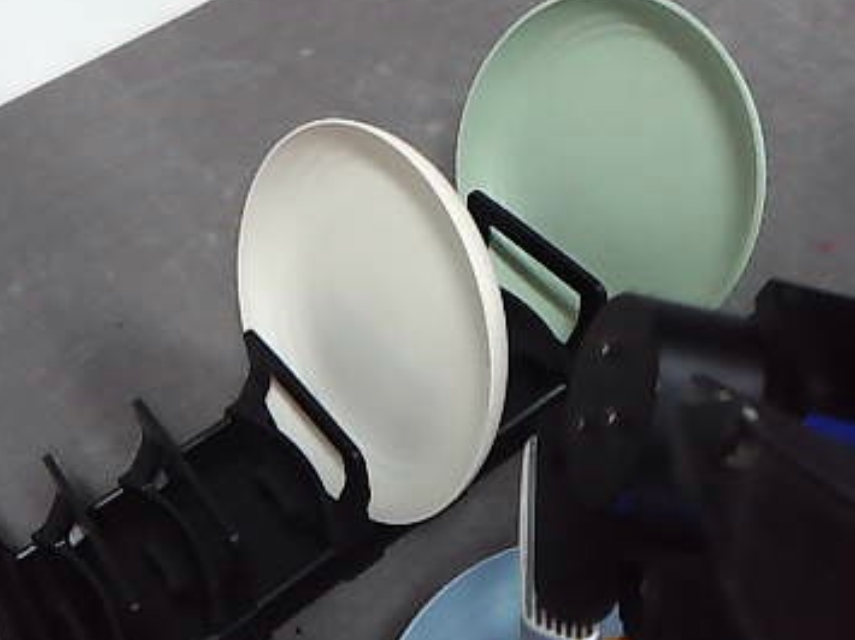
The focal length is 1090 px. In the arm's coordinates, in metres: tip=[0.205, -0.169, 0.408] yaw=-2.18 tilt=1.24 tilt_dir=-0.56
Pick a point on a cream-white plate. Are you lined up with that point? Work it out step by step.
Cream-white plate: at (369, 316)
Spot straight below the gripper: below the image
Gap right in the image ≈ -0.017 m
Gap up in the image ≈ 0.310 m
Image right, in the arm's axes = (cos(yaw), sin(yaw)) = (cos(-2.18), sin(-2.18)) = (-0.572, -0.820)
Image up, in the arm's axes = (-sin(yaw), cos(yaw)) = (0.820, -0.572)
Move = gap right · image right + gap up · image up = -0.017 · (-0.572, -0.820) + 0.310 · (0.820, -0.572) = (0.264, -0.163) m
Target = tip + move = (0.205, -0.169) + (0.264, -0.163) = (0.469, -0.332) m
Distance to move = √(0.264² + (-0.163)²) = 0.310 m
Lined up (within 0.02 m)? 0.310 ≥ 0.02, so no
